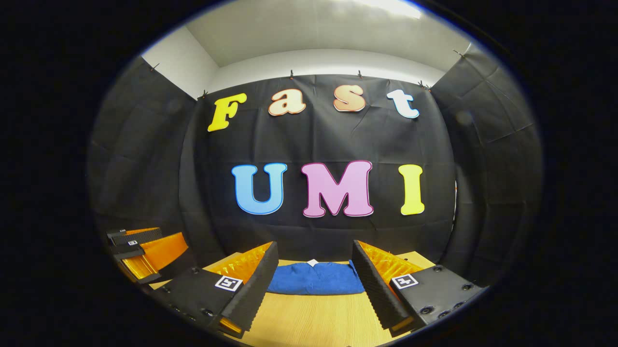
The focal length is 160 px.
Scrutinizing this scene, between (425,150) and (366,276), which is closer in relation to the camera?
(366,276)

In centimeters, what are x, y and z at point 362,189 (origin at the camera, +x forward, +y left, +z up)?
(75.9, -27.0, -7.0)

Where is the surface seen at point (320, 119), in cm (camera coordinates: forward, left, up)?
(82.2, -6.1, 37.4)

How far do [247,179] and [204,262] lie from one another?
2.741ft

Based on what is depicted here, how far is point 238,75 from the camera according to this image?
3.495 ft

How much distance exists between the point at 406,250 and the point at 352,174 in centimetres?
65.2

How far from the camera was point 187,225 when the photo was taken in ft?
2.331

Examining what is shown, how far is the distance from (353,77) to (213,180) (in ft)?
4.020

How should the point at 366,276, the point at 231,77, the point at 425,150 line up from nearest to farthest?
the point at 366,276 < the point at 425,150 < the point at 231,77

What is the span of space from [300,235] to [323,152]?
20.73 inches

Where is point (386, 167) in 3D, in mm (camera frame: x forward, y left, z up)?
(769, -413, 60)

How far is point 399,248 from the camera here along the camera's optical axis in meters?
0.722

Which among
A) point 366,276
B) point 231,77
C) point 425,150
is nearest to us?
point 366,276

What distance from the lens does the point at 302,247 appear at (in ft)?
2.573

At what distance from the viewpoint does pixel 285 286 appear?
1.706ft

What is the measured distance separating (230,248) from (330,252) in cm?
64.7

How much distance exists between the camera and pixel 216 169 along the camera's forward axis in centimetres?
80.5

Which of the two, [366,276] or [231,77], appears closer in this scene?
[366,276]

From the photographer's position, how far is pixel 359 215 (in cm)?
75.3

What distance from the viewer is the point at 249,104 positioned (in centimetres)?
83.5

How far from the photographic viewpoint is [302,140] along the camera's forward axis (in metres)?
0.822

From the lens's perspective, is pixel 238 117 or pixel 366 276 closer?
pixel 366 276

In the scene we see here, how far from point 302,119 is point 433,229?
1.137 m
